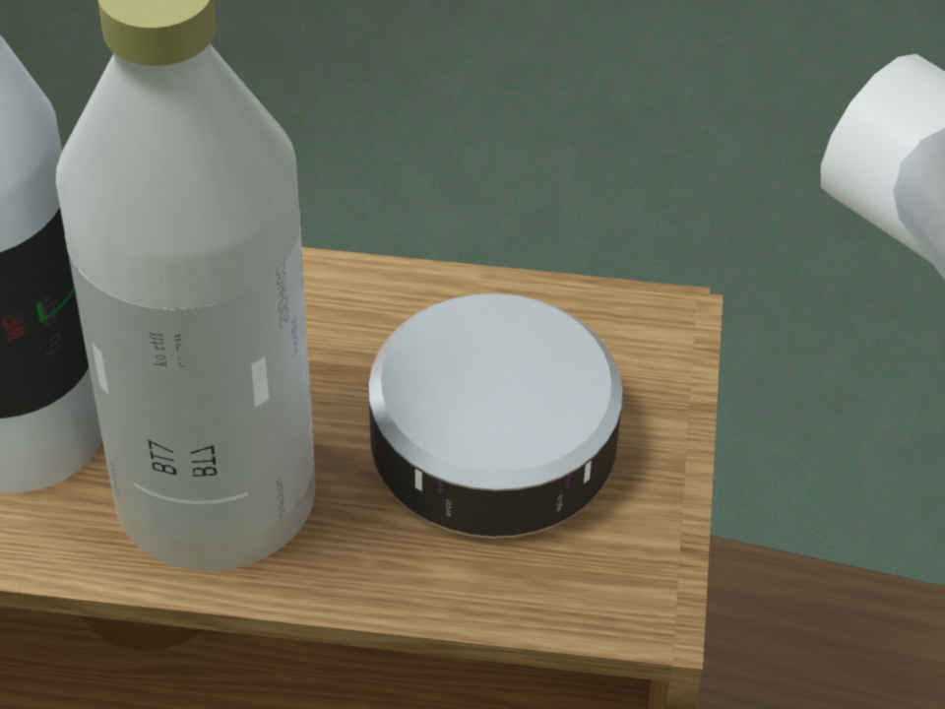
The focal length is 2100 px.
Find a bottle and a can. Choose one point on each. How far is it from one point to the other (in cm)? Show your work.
Bottle: pixel (190, 292), depth ≈ 58.8 cm
Can: pixel (494, 415), depth ≈ 69.0 cm
Gap in the image plane ≈ 9.4 cm
Depth gap = 69.0 − 58.8 = 10.2 cm
Distance = √(gap in the image plane² + depth gap²) = √(9.4² + 10.2²) = 13.9 cm
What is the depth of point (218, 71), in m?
0.567
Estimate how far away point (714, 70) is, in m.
2.565
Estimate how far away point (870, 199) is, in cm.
75.4
